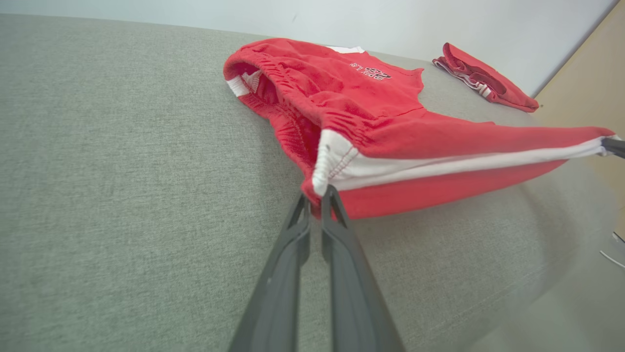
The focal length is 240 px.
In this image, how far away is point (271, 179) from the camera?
7.37 inches

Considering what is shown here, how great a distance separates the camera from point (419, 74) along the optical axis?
385 millimetres

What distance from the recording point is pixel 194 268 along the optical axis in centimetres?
13.6

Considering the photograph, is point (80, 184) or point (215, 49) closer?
point (80, 184)

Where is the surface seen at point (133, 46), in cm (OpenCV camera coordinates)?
(-20.0, -15.6, 25.6)

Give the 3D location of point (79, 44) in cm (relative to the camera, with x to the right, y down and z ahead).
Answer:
(-24.6, -15.1, 23.7)

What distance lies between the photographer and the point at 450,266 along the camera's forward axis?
0.19 m

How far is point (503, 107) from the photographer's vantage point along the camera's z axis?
45.1 cm

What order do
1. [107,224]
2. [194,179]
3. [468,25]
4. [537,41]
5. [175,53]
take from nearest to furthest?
[107,224] < [194,179] < [175,53] < [468,25] < [537,41]

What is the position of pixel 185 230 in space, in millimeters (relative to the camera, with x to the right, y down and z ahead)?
(-79, 27, 148)

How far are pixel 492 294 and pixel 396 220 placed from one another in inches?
3.80

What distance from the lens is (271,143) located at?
20.8 cm

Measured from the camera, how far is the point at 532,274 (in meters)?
0.21

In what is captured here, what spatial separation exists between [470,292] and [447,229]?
5.5 centimetres

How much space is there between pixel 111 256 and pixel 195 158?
8.3 cm

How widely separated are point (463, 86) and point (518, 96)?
0.13 metres

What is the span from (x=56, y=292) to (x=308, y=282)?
0.437 feet

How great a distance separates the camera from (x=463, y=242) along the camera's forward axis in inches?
8.27

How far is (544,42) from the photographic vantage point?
871mm

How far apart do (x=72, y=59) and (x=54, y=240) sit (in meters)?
0.20

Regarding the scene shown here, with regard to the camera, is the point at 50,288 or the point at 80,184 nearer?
the point at 50,288

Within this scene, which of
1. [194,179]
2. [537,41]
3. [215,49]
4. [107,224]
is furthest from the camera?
[537,41]
